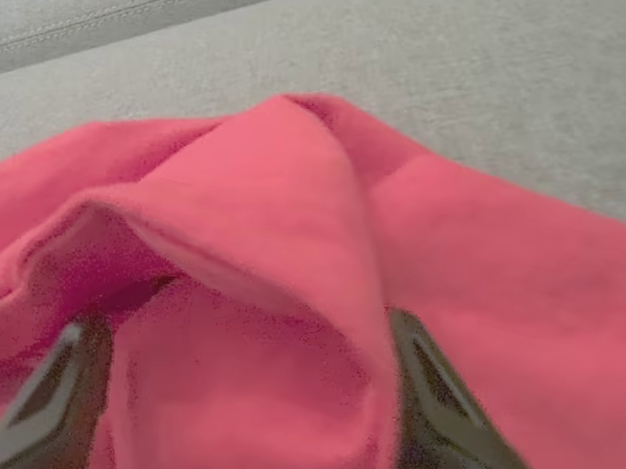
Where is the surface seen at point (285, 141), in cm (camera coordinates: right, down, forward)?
(-0.6, -1.8, 13.1)

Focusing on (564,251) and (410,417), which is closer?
(410,417)

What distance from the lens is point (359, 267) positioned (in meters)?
0.10

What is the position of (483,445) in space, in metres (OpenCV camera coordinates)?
(0.021, 0.026, 0.081)

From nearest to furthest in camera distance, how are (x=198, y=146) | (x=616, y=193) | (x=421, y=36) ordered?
(x=198, y=146), (x=616, y=193), (x=421, y=36)

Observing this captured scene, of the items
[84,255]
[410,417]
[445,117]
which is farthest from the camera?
[445,117]

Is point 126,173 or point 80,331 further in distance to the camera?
point 126,173

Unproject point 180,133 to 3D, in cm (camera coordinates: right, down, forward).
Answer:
(-3.3, -2.5, 16.1)

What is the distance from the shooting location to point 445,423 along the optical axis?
0.09 metres

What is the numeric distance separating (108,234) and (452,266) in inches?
2.32

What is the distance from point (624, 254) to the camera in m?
0.12

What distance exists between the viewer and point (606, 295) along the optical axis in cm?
11.3

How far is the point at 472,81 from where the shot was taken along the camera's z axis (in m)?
0.22

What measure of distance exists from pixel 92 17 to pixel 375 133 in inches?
17.56

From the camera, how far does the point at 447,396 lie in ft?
0.30

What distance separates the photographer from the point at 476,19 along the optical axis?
0.826ft

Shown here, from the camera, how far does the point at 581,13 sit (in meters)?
0.24

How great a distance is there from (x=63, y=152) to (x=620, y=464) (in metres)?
0.14

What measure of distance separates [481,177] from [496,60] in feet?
0.35

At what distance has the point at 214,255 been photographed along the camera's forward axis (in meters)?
0.09

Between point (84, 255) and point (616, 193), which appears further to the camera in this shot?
point (616, 193)

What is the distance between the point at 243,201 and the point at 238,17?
0.24 meters

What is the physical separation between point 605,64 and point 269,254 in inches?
6.24
